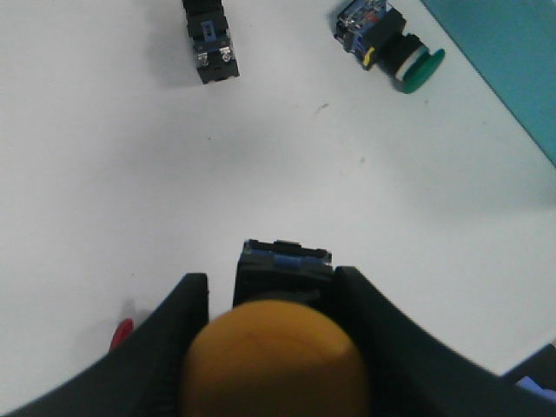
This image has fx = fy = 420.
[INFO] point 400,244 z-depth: 30.7 centimeters
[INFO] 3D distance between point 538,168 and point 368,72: 14.2 centimeters
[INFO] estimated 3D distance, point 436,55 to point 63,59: 27.8 centimeters
